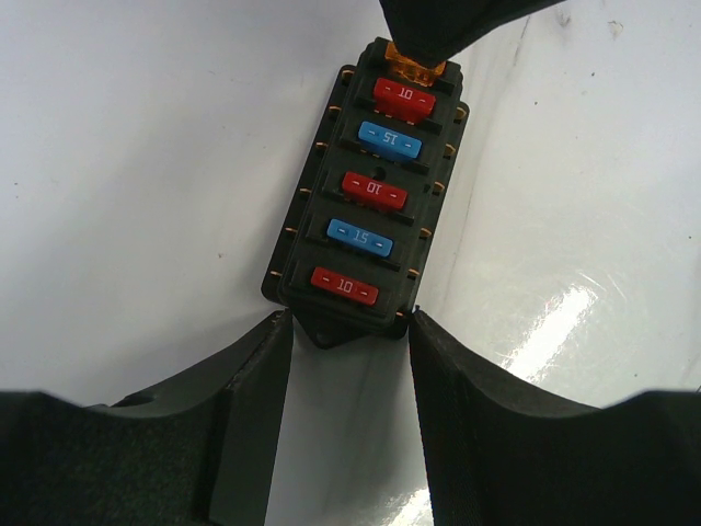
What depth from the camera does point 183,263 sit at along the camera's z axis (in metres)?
0.153

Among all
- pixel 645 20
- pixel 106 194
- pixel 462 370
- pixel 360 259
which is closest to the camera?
pixel 462 370

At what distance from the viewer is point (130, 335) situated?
5.83 inches

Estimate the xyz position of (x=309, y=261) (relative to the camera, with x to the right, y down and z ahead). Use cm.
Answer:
(-1.3, -0.1, 13.3)

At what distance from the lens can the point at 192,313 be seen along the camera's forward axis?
0.151 metres

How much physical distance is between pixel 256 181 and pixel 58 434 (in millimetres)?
130

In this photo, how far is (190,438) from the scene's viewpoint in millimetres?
60

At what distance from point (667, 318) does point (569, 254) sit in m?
0.046

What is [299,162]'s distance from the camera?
16.2 centimetres

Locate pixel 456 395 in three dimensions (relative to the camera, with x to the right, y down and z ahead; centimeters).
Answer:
(2.0, 2.5, 8.1)

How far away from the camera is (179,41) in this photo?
165 mm

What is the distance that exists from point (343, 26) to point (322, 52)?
0.047 feet

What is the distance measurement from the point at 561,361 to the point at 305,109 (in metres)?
0.136

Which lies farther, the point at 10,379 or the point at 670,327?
the point at 670,327

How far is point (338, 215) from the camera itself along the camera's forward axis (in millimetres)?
136

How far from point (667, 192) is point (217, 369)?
0.610ft

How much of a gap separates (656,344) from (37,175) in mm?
240

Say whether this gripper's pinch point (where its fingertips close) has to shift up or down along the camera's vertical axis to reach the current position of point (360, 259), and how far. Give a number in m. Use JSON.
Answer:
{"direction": "up", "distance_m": 0.020}

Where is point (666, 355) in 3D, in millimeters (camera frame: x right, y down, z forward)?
(122, 35, 163)

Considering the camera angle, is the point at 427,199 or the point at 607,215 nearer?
the point at 427,199

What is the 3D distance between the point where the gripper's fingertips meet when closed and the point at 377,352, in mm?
21

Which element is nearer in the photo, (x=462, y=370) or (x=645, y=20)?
(x=462, y=370)

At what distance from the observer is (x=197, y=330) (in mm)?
150

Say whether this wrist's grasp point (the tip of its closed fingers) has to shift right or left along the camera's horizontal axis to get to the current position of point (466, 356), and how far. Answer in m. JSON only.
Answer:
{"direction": "right", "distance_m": 0.033}

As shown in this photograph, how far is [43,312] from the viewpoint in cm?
14.7

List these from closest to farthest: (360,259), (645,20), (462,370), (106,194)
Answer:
(462,370)
(360,259)
(106,194)
(645,20)

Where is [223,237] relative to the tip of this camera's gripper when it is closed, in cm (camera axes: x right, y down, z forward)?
(-4.0, -2.8, 0.6)
